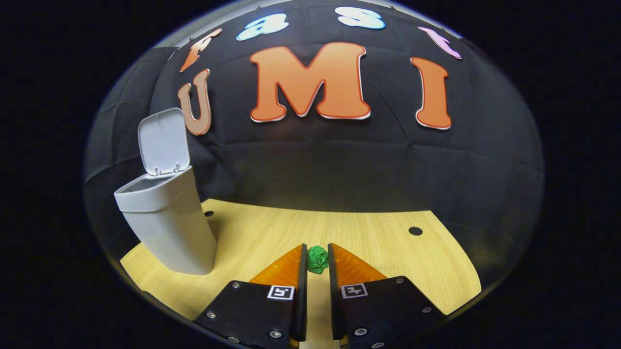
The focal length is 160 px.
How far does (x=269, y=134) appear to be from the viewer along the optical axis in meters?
0.467

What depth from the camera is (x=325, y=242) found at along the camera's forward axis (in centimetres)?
42.8

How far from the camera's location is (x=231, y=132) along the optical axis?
1.599 ft

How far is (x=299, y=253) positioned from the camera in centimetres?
11.4

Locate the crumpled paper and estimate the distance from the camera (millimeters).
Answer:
[318,259], 118 millimeters

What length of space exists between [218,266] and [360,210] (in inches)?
20.91

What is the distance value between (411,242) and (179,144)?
760 mm

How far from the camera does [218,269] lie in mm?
291

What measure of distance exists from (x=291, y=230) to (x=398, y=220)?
1.277ft

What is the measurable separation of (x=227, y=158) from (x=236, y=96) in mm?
273

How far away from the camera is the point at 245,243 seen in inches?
16.32

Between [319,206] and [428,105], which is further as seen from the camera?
[319,206]

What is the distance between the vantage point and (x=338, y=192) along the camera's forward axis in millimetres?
536

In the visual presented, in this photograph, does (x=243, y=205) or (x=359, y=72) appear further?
(x=243, y=205)

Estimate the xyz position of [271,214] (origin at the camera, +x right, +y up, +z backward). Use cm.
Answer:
(-15.0, -16.1, -58.5)

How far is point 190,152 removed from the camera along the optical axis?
0.567m

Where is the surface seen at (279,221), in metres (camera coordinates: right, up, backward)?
(-0.110, -0.177, -0.538)

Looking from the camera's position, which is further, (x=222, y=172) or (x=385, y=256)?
(x=222, y=172)
